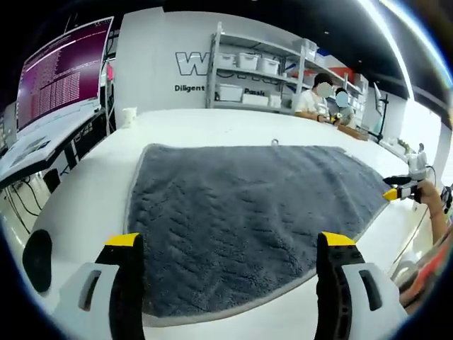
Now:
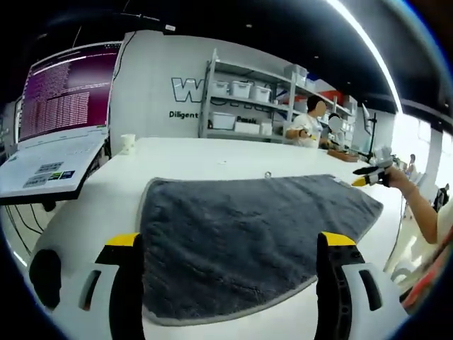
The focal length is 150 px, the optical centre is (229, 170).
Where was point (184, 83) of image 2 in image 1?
[189, 57]
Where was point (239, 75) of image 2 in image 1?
[246, 47]
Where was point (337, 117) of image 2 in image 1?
[345, 94]
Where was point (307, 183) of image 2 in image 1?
[317, 153]
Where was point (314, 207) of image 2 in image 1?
[325, 180]
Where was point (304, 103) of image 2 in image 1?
[313, 79]
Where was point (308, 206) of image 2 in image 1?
[318, 177]
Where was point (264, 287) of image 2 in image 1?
[264, 275]
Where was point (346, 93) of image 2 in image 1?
[357, 71]
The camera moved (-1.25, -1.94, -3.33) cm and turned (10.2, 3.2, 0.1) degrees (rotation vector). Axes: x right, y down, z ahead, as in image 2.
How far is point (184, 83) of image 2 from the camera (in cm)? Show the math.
Match in image 1: (189, 57)
Lens distortion: too large to triangulate
Depth: about 230.1 cm
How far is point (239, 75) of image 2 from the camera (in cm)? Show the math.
Match in image 1: (246, 47)
Lens distortion: too large to triangulate
Depth: about 253.0 cm
